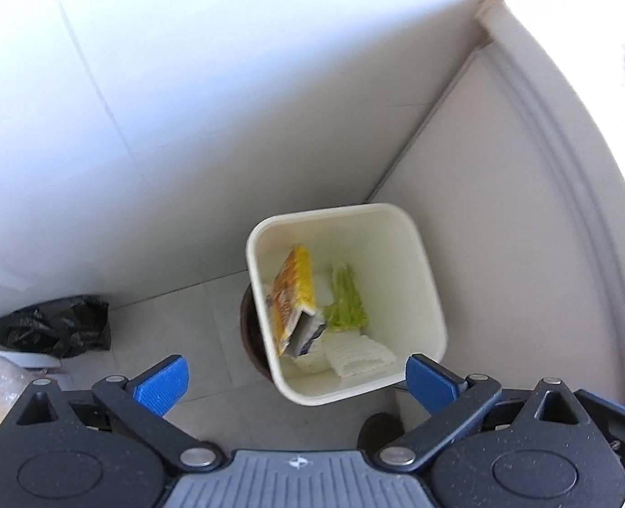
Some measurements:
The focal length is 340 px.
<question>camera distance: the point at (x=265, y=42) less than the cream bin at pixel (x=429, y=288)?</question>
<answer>Yep.</answer>
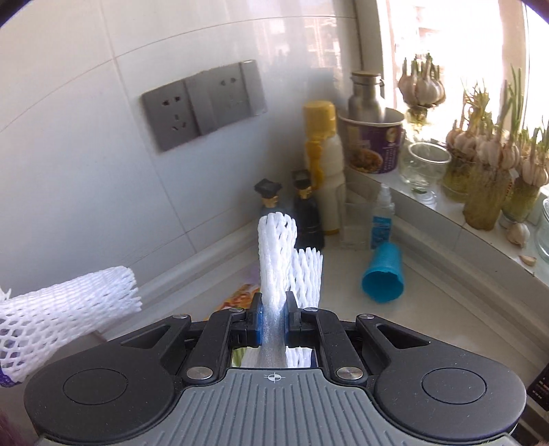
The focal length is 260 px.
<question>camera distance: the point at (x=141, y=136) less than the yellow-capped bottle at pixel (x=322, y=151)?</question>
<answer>Yep.</answer>
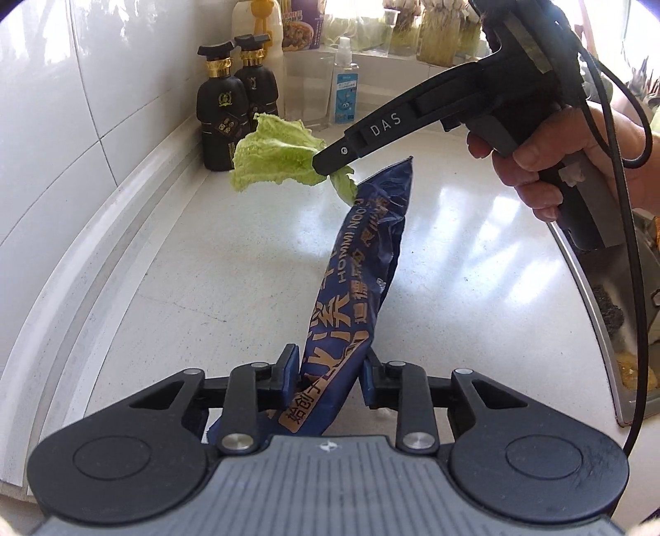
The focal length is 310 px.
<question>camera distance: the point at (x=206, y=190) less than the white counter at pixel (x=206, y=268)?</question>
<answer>Nope.</answer>
